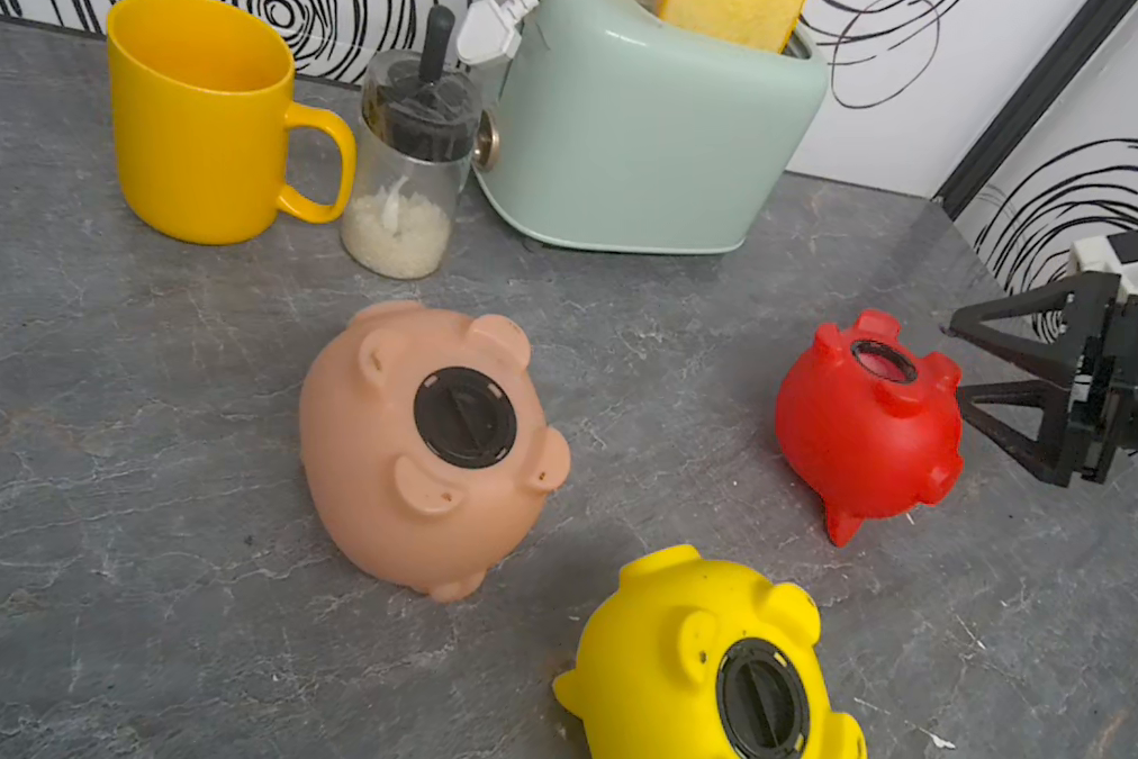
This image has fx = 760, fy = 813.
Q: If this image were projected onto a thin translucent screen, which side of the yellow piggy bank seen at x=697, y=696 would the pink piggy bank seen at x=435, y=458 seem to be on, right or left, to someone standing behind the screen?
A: Right.
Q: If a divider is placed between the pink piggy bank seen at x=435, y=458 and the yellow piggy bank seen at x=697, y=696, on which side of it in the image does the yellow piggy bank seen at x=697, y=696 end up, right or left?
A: Right.
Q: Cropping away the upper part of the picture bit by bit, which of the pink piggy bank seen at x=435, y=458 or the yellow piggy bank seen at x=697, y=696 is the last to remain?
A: The yellow piggy bank.
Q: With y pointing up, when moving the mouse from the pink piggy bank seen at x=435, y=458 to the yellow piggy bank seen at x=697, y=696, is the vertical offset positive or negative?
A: Negative.
